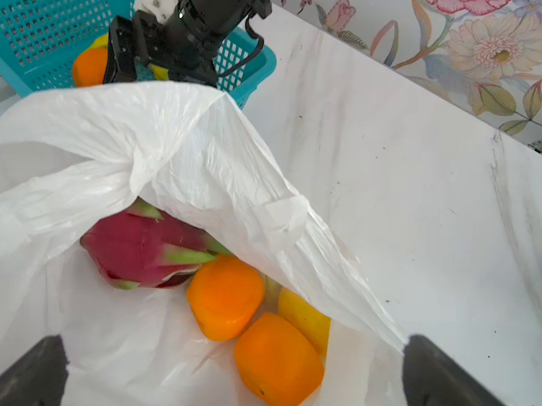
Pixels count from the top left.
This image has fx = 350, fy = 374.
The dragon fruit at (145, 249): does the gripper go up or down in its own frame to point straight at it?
Down.

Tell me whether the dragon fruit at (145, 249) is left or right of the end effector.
Left.

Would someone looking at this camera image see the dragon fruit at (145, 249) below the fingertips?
No.

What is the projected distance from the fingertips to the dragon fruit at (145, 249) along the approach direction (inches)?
7.2 in.

